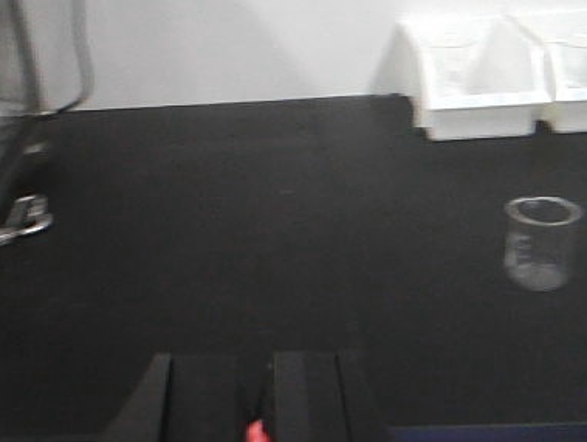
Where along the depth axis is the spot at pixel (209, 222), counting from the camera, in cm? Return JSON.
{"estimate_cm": 84.9}
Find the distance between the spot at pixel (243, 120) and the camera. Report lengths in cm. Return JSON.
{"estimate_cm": 113.9}
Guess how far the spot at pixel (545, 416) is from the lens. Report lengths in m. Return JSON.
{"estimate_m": 0.569}
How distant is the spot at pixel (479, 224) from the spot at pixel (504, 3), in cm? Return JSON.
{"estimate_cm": 47.6}
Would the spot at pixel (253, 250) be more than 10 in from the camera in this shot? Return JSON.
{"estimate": true}
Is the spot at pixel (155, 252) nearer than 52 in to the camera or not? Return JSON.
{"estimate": true}
